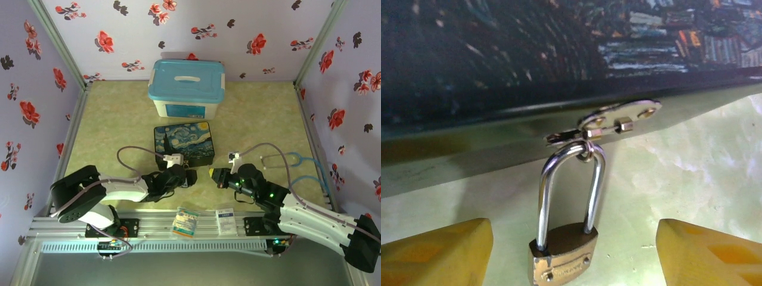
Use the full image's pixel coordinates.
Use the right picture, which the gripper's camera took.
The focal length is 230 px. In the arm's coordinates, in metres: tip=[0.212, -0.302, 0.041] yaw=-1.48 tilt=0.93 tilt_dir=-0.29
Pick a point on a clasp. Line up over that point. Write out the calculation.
Clasp: at (619, 117)
Going straight down, the gripper lands at: (548, 217)
Gap right in the image ≈ -0.013 m (measured parallel to the ground, though from here the point appears right of the landing spot)
Gap up in the image ≈ 0.020 m
Image right, in the arm's axes = (cos(yaw), sin(yaw)) = (cos(-1.48), sin(-1.48)) = (0.091, -0.996)
Image up, in the arm's axes = (-sin(yaw), cos(yaw)) = (0.996, 0.091)
Move = gap right × image right + gap up × image up = -0.013 × (0.091, -0.996) + 0.020 × (0.996, 0.091) = (0.019, 0.015) m
New position = tip + move = (0.212, -0.302) + (0.019, 0.015) = (0.231, -0.287) m
Distance to move = √(0.019² + 0.015²) = 0.024 m
Already lined up (within 0.02 m)? 0.024 ≥ 0.02, so no
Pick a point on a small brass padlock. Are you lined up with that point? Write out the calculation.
Small brass padlock: at (563, 262)
Going straight down, the gripper lands at: (548, 217)
Gap right in the image ≈ -0.001 m
Gap up in the image ≈ -0.018 m
Image right, in the arm's axes = (cos(yaw), sin(yaw)) = (cos(-1.48), sin(-1.48)) = (0.091, -0.996)
Image up, in the arm's axes = (-sin(yaw), cos(yaw)) = (0.996, 0.091)
Move = gap right × image right + gap up × image up = -0.001 × (0.091, -0.996) + (-0.018) × (0.996, 0.091) = (-0.018, -0.001) m
New position = tip + move = (0.212, -0.302) + (-0.018, -0.001) = (0.194, -0.303) m
Distance to move = √((-0.018)² + (-0.001)²) = 0.018 m
Lined up (within 0.02 m)? 0.018 < 0.02, so yes
